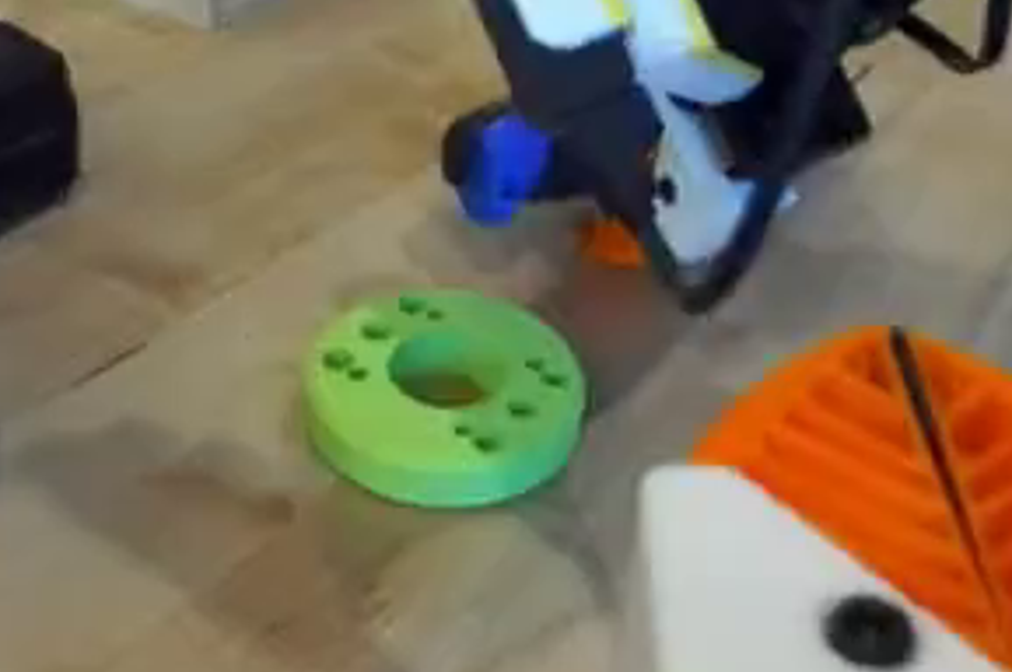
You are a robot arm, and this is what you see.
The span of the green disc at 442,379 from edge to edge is 8.4 centimetres.
